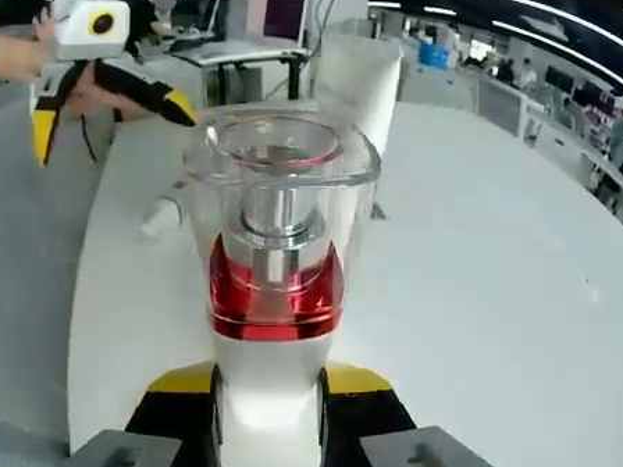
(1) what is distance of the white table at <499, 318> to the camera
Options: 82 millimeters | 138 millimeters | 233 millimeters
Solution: 233 millimeters
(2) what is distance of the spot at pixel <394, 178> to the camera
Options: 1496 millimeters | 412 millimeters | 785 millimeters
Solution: 412 millimeters
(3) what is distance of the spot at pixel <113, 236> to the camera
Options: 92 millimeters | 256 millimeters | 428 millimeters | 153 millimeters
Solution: 256 millimeters
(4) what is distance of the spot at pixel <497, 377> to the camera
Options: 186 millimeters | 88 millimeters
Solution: 186 millimeters
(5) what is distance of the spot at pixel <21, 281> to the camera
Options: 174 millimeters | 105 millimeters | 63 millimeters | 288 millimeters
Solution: 174 millimeters
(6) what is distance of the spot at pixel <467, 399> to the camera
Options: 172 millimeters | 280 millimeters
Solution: 172 millimeters
